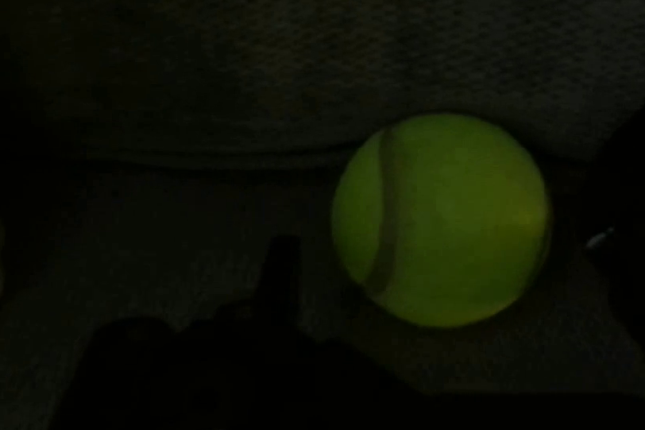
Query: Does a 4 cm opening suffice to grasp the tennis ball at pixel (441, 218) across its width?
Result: nope
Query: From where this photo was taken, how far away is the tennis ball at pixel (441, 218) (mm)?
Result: 145
